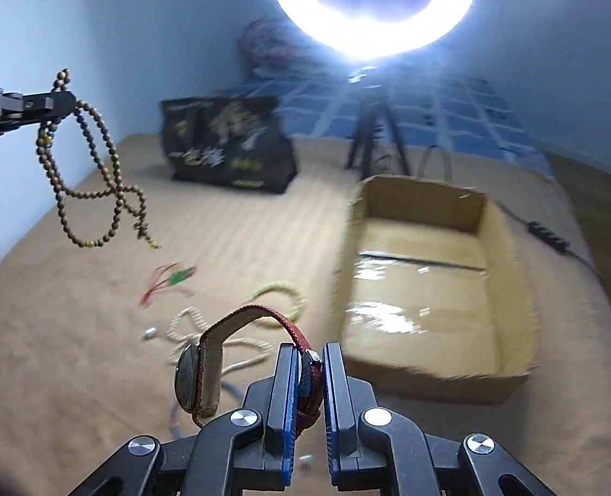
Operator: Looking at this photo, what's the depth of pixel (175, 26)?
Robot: 76.4 centimeters from the camera.
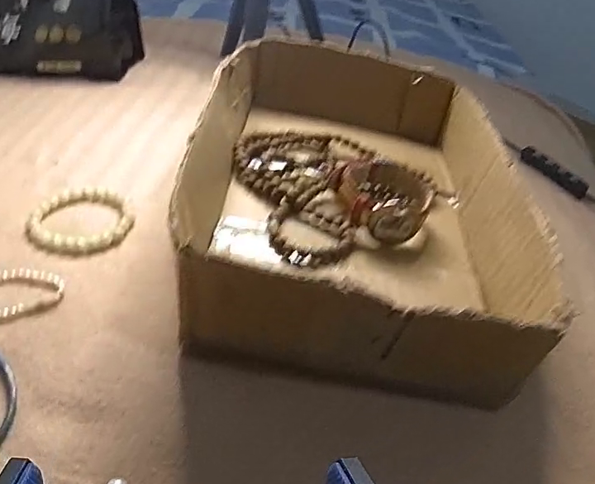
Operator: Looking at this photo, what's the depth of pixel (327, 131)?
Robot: 39.2 centimeters from the camera.
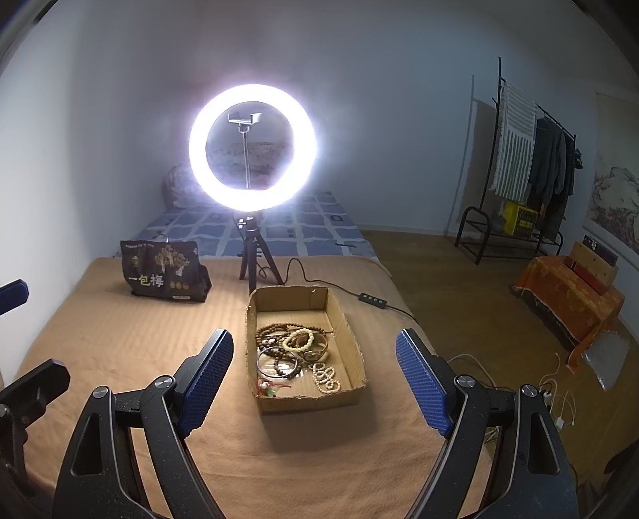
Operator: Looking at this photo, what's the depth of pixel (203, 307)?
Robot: 52.2 centimeters from the camera.
